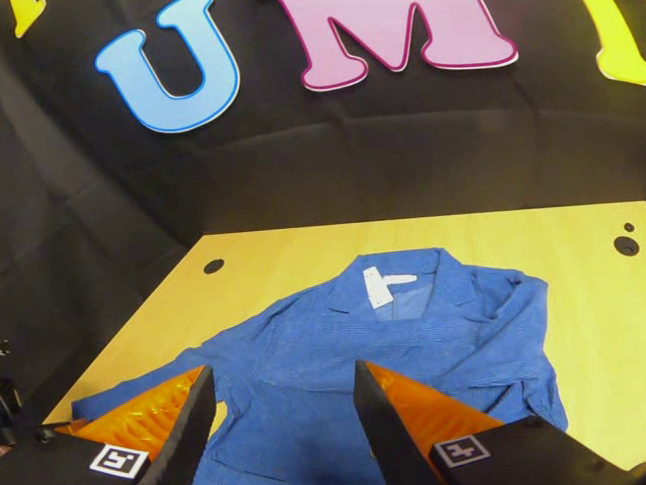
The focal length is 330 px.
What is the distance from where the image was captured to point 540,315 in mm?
331

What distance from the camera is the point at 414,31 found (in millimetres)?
366

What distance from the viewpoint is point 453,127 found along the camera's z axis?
0.475 metres

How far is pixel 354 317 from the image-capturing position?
466 mm

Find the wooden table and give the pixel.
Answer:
(613, 326)

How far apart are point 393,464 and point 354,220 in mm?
629

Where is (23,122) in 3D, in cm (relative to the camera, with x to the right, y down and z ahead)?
(-91.7, -44.4, 60.0)

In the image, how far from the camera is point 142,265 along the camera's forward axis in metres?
0.936

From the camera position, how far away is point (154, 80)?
1.685 ft

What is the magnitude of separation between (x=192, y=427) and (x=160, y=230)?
936 mm

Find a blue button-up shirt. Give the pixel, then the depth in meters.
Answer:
(290, 420), 0.342 meters

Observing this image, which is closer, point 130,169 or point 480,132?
point 480,132

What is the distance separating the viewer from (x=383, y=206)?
2.112ft

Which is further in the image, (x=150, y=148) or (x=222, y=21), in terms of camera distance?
(x=150, y=148)

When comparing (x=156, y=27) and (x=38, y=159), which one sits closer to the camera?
(x=156, y=27)

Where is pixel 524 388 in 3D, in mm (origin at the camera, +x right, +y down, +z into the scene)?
(227, 174, 263)

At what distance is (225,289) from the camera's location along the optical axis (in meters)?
0.631

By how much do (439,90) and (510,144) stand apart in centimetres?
16.2

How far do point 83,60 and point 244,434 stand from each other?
915 mm
